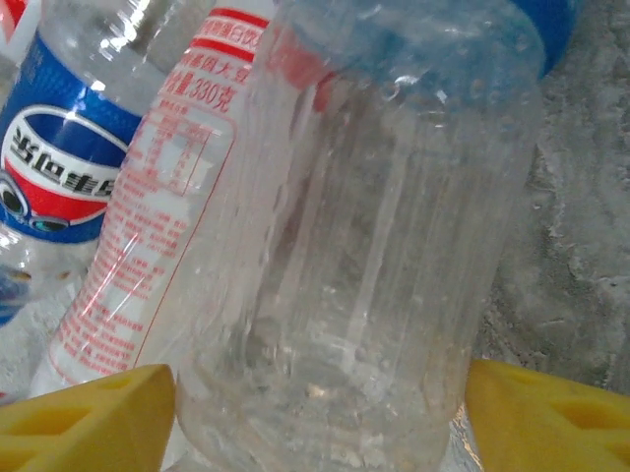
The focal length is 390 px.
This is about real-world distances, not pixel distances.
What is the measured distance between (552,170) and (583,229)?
1.7cm

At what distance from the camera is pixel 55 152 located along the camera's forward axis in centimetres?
14.5

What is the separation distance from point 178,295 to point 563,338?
10.4 cm

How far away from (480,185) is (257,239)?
0.064 m

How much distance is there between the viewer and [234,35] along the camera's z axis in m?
0.104

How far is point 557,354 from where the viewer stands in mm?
99

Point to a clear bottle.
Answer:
(374, 257)

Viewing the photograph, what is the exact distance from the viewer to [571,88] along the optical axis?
0.328 ft

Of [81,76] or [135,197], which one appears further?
[81,76]

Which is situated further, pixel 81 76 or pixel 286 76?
pixel 81 76

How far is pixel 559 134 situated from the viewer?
3.98 inches

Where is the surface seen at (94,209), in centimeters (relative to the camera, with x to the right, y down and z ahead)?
(-9.7, -1.2, 16.7)

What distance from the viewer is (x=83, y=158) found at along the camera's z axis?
14.7 cm

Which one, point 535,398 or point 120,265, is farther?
point 120,265

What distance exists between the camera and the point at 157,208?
4.19 inches

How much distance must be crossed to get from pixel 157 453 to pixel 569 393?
0.085m

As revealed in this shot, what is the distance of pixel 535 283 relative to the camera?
4.04 inches

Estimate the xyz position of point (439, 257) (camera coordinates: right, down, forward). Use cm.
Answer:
(3.5, 0.6, 11.0)
